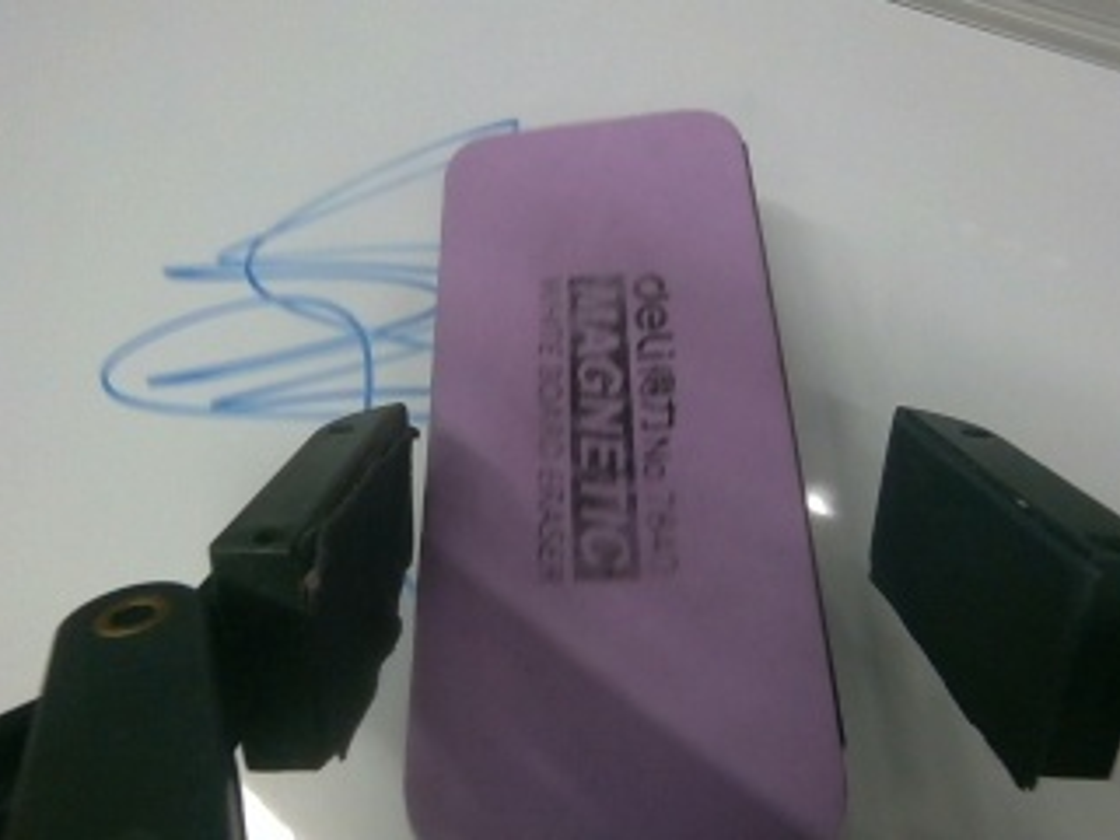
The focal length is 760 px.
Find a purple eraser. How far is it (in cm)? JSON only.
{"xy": [624, 715], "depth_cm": 7.7}
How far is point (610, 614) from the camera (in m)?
0.081
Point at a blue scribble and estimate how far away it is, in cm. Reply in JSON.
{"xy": [337, 355], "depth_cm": 15.0}
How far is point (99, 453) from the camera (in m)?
0.149
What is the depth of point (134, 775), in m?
0.048
